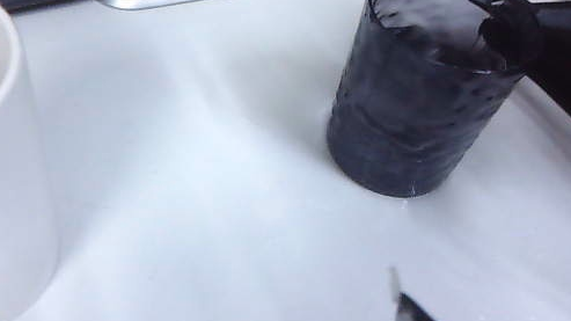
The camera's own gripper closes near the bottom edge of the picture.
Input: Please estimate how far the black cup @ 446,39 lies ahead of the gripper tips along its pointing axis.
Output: Something like 7.3 inches.
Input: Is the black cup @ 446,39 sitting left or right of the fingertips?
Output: Right, that's it.
